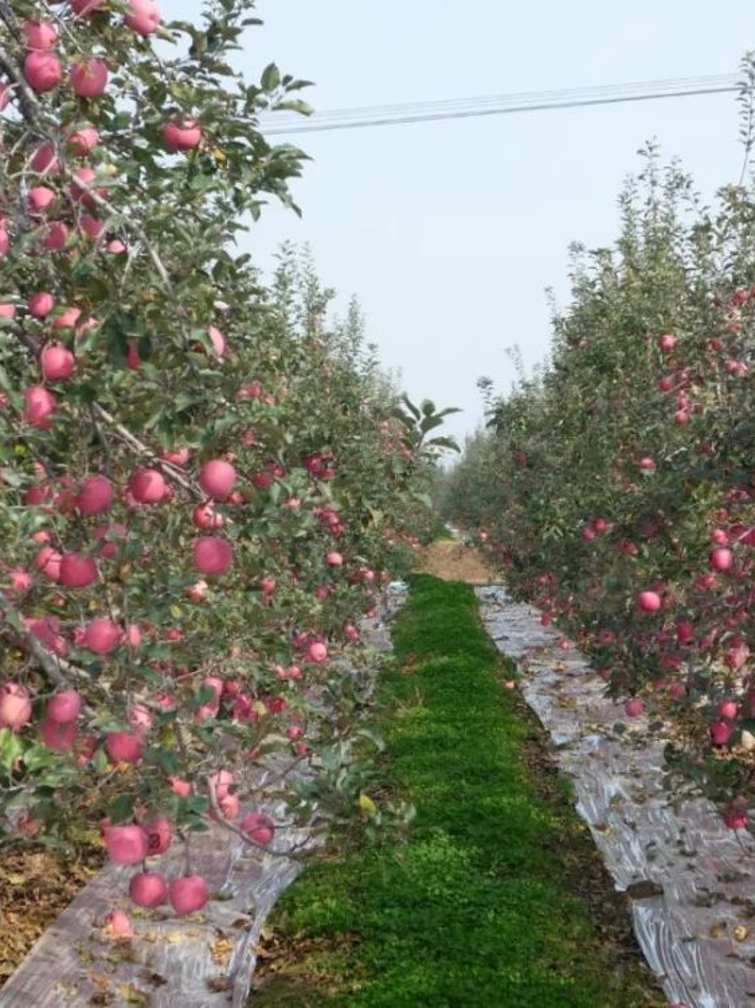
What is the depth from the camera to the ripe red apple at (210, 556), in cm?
251.8
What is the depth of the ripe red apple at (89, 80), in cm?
257.8
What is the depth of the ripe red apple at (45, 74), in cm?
259.4
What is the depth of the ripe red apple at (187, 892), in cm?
254.9
